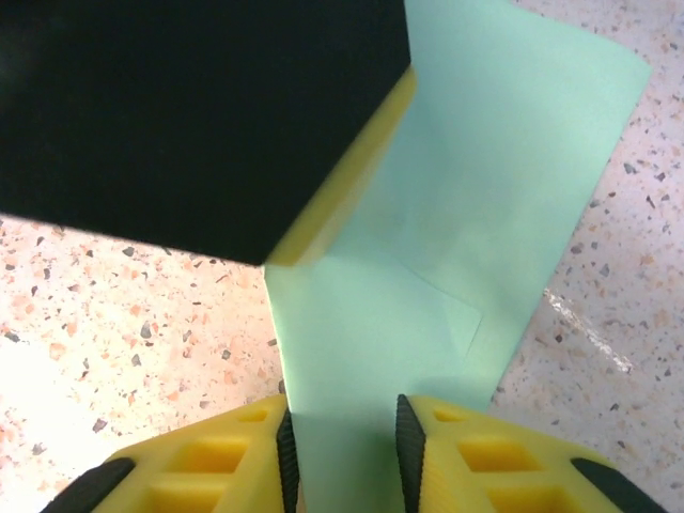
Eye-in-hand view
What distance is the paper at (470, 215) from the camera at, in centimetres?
The depth is 12 cm.
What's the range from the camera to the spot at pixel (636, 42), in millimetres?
The depth is 145 mm.
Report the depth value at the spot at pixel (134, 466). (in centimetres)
Roughly 6 cm.
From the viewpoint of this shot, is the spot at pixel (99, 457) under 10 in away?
Yes
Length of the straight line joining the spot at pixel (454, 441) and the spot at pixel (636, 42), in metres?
Close to 0.16 m.
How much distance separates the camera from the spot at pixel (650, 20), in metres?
Roughly 0.15 m.
